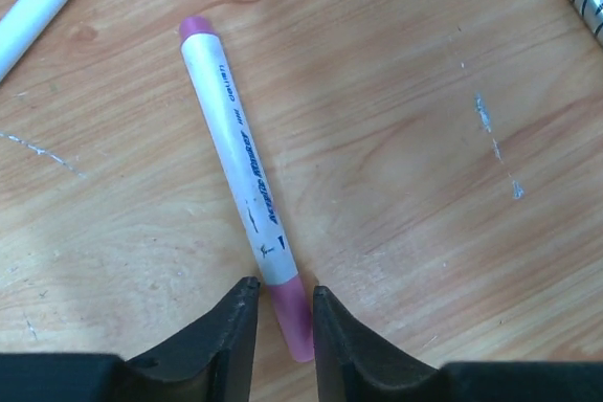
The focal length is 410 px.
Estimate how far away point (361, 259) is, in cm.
15.3
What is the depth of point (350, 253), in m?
0.153
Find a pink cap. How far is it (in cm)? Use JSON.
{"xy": [290, 300], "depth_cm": 14.5}
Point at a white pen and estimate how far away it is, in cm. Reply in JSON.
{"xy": [208, 68], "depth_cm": 13.3}
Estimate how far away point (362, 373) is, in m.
0.070
